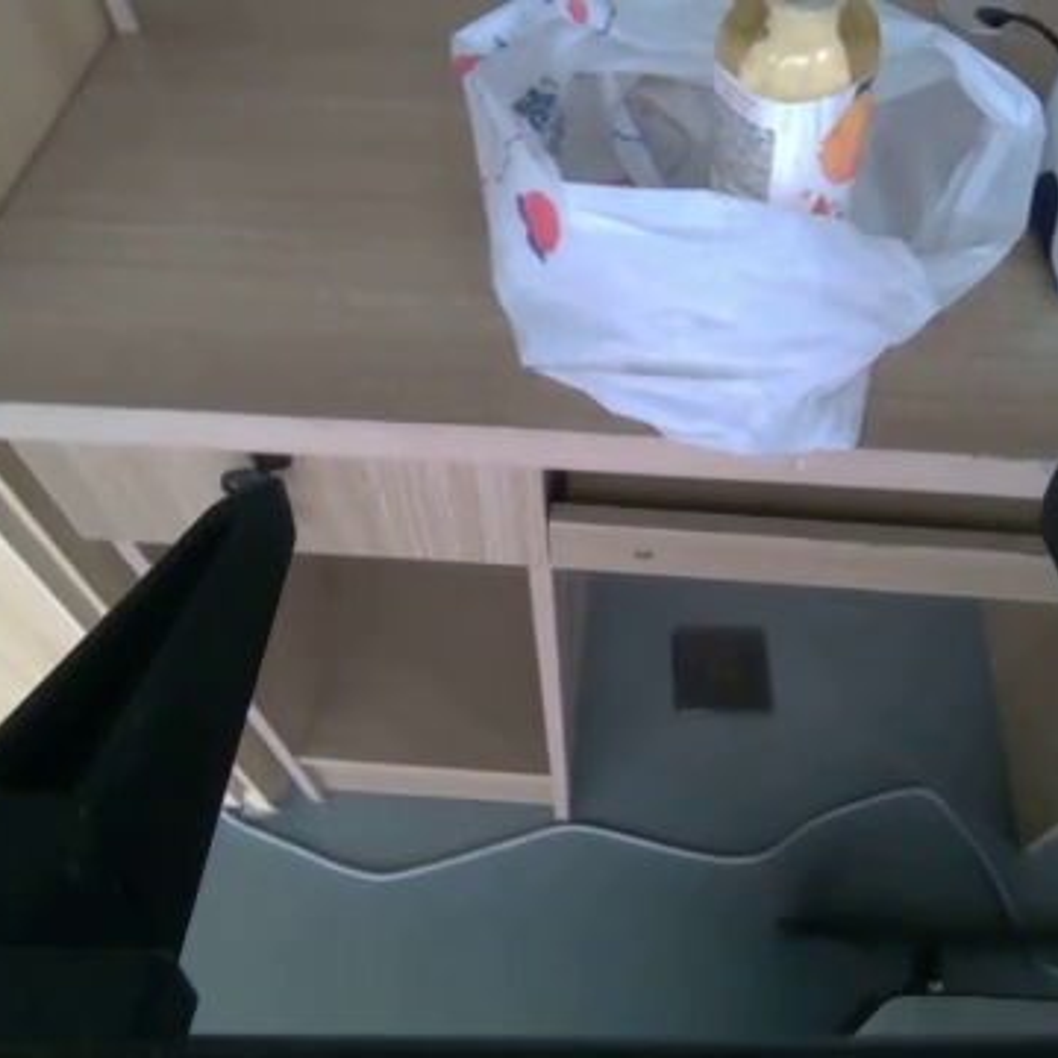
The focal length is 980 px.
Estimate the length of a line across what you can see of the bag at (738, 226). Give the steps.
True size ≈ 26.2 cm
Opposite edges: (489, 226), (1024, 226)
Size in the image = 1024 - 489 = 535 px
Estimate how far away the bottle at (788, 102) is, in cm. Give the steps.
True size ≈ 6.6 cm
Opposite edges: (719, 97), (871, 110)
Size in the image = √((871 - 719)² + (110 - 97)²) = 153 px
Distance from the camera = focal length · true size / size in the image = 980 · 6.6 / 153 = 42.3 cm
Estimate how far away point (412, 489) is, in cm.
53.0
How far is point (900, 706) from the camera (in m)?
1.15
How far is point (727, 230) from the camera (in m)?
0.39
